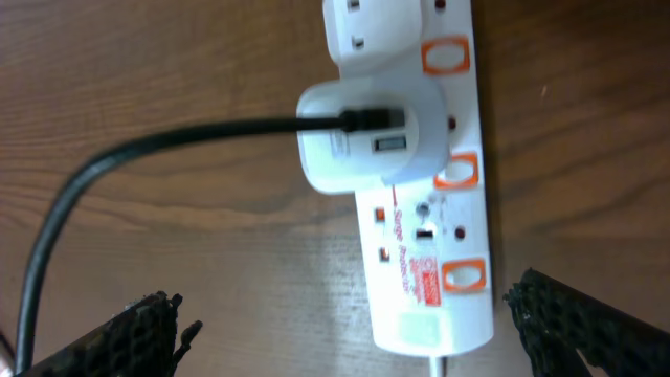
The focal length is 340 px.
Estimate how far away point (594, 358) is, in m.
0.068
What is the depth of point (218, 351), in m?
0.284
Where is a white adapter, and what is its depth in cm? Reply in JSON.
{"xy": [375, 158], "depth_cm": 14.7}
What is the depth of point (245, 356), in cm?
27.4
